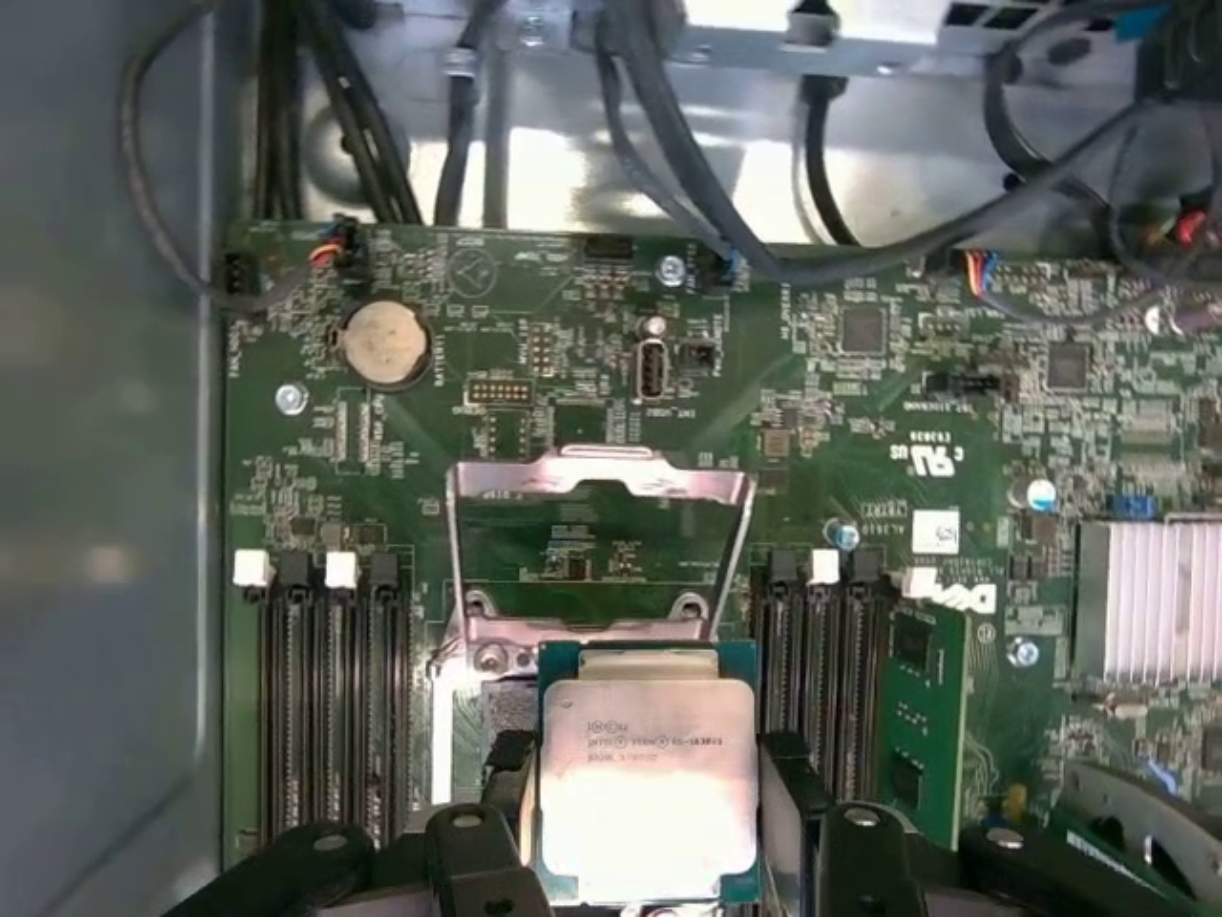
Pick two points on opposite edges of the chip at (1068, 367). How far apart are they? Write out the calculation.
Real size ~ 1.3 cm
Edge pixels: (1068, 342), (1068, 390)
Size in pixels = 390 - 342 = 48 px
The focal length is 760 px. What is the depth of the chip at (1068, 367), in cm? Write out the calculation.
Depth = focal length * real size / size in pixels = 760 * 1.3 / 48 = 20.6 cm
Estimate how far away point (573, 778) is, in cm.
15.0
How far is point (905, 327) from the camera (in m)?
0.200
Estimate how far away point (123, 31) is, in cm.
14.3
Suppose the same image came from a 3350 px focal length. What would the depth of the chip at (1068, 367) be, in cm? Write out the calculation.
Depth = focal length * real size / size in pixels = 3350 * 1.3 / 48 = 90.7 cm
